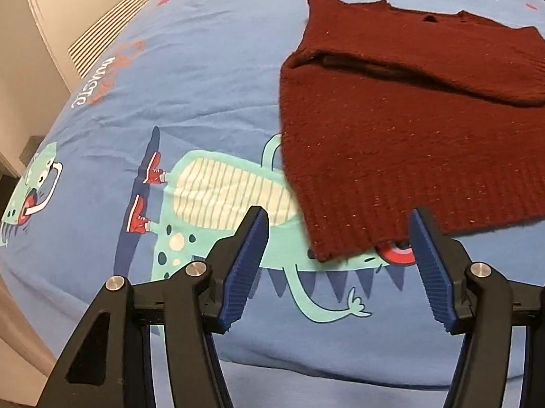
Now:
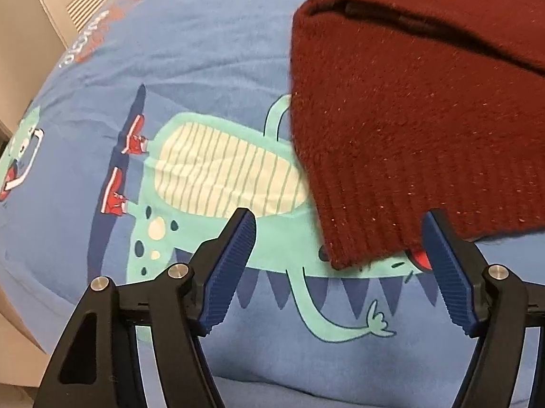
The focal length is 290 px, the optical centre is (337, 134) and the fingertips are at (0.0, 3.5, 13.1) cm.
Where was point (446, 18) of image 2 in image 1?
[406, 63]
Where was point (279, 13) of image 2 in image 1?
[268, 66]
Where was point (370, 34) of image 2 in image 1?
[343, 81]
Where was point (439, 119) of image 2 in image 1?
[399, 146]
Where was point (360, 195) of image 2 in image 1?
[336, 208]
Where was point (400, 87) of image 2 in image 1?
[367, 123]
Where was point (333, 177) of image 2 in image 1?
[316, 194]
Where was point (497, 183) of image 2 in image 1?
[449, 193]
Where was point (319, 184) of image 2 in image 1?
[305, 200]
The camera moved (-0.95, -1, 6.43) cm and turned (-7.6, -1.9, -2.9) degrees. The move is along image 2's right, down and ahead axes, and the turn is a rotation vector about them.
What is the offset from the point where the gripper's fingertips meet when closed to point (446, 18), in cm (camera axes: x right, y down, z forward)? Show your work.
Match in image 1: (406, 63)
Lens distortion: too large to triangulate
Depth by eye ≈ 26.5 cm
Right of the camera ≈ 11.2 cm
Down from the camera ≈ -11.9 cm
From the fingertips = (right, down, depth) - fingertips = (11.2, -11.9, 26.5) - (0.0, 3.5, 13.1) = (11.2, -15.4, 13.4) cm
Between the fingers? no
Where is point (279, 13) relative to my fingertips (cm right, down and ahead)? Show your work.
Match in image 1: (268, 66)
Lens distortion: small
Without the rotation = (268, 66) rotated by (7.6, 1.9, 2.9) degrees = (280, 21)
Parallax in y = 21 - 13 = 8 px, too small to triangulate
Depth by eye ≈ 32.0 cm
Right of the camera ≈ -6.9 cm
Down from the camera ≈ -14.5 cm
From the fingertips = (right, down, depth) - fingertips = (-6.9, -14.5, 32.0) - (0.0, 3.5, 13.1) = (-6.9, -18.0, 18.9) cm
Between the fingers? no
